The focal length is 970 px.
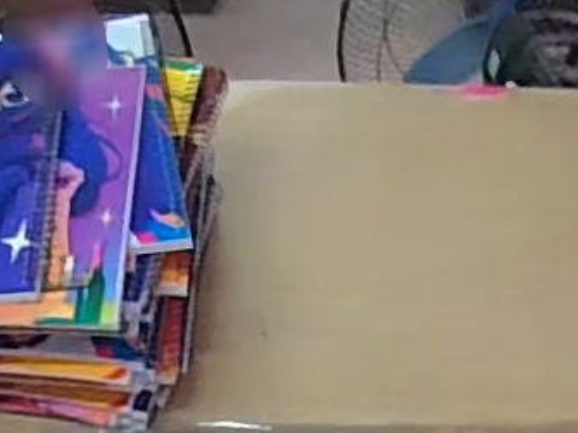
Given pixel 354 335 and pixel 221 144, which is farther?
pixel 221 144

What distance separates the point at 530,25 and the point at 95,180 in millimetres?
672

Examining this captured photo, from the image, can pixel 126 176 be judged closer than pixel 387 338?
Yes

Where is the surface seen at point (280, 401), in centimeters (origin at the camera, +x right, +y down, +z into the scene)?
(-0.6, 12.7, 66.8)

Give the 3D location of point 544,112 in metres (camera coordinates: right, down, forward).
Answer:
(0.230, -0.093, 0.890)

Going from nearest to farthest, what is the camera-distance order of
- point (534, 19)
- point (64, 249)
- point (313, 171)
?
point (64, 249) < point (313, 171) < point (534, 19)

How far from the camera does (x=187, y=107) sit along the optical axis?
63.8cm

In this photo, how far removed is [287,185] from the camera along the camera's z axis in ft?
2.635

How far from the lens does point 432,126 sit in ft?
2.890

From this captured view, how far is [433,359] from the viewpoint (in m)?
0.668

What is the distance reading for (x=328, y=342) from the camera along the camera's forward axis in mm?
691

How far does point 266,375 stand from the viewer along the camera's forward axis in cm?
68.2

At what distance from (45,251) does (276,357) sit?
219 mm

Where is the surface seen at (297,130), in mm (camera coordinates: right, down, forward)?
(7, -76, 857)

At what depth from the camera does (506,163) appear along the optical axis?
0.850 meters

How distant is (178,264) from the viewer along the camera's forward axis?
583mm

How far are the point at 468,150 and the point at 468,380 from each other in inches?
10.25

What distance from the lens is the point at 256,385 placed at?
67.6cm

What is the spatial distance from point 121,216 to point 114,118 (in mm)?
79

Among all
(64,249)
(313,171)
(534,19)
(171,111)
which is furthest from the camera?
(534,19)

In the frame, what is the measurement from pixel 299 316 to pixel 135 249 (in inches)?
7.69

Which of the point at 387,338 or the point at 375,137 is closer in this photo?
the point at 387,338

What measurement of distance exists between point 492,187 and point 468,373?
213 millimetres
